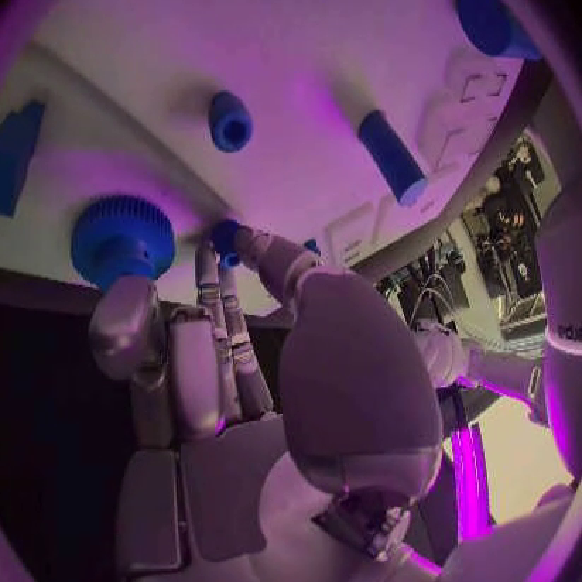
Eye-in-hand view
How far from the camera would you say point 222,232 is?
0.117 m.

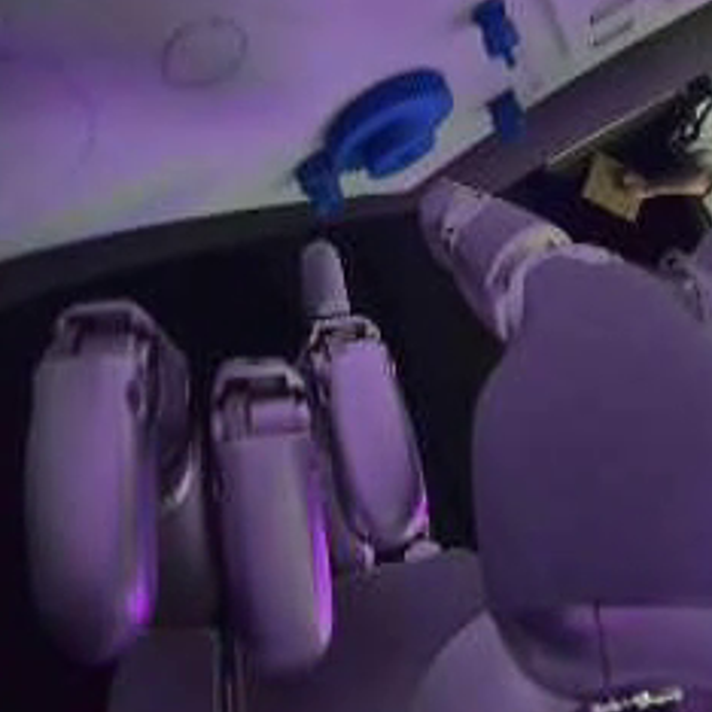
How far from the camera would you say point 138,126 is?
0.105 m.

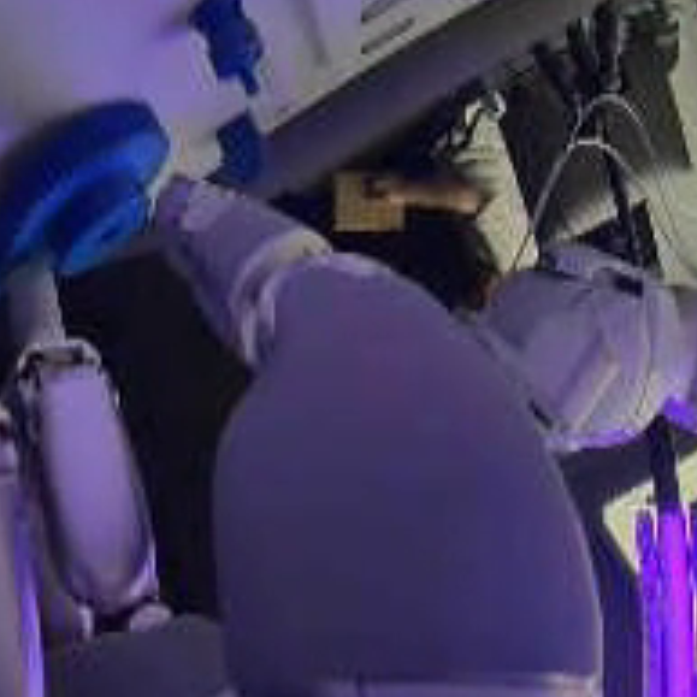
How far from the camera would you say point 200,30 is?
0.108 m.

